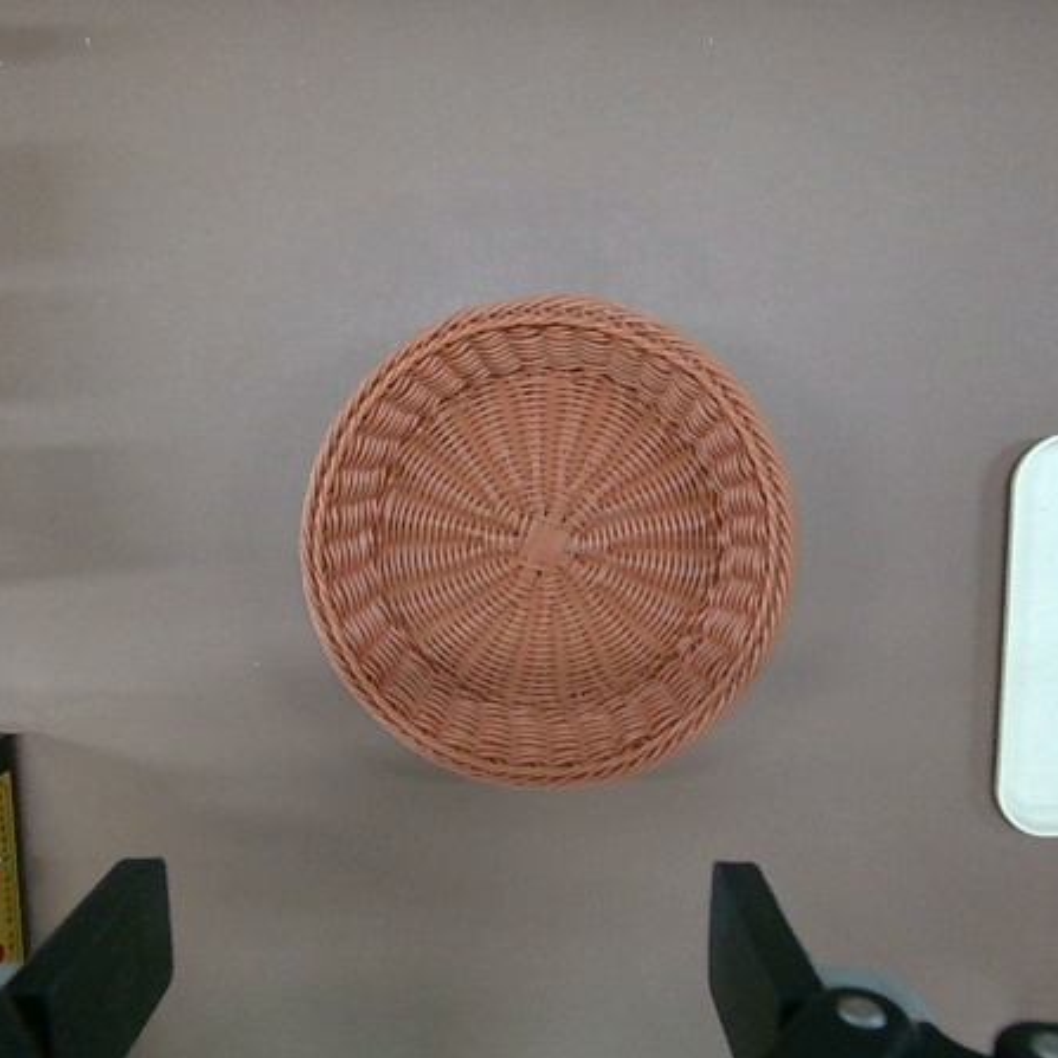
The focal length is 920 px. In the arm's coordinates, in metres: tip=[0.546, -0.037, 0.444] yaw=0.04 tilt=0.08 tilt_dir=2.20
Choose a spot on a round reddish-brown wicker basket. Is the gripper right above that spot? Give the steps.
Round reddish-brown wicker basket: pixel (547, 540)
Spot straight below the gripper: (520, 592)
Offset right in the picture ≈ 0.018 m
Offset up in the picture ≈ 0.033 m
Picture right, in the arm's axes = (cos(yaw), sin(yaw)) = (cos(0.04), sin(0.04)) = (0.999, 0.040)
Picture up, in the arm's axes = (-sin(yaw), cos(yaw)) = (-0.040, 0.999)
Move = offset right · picture right + offset up · picture up = 0.018 · (0.999, 0.040) + 0.033 · (-0.040, 0.999) = (0.017, 0.034) m
Target = tip + move = (0.546, -0.037) + (0.017, 0.034) = (0.563, -0.003) m
Length of the move = √(0.017² + 0.034²) = 0.038 m
Lined up (within 0.02 m)? 0.038 ≥ 0.02, so no
